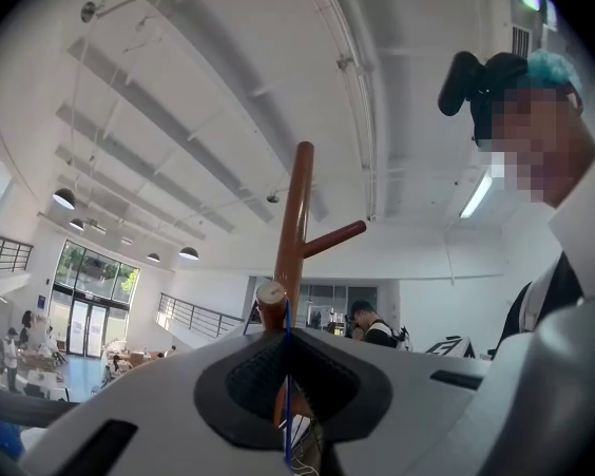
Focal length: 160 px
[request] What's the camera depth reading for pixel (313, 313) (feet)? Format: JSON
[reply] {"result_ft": 15.8}
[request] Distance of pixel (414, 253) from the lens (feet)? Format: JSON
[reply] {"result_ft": 9.5}
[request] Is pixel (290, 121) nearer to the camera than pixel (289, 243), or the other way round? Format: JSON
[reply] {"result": "pixel (289, 243)"}
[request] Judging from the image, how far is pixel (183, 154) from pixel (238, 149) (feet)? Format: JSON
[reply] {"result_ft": 3.9}
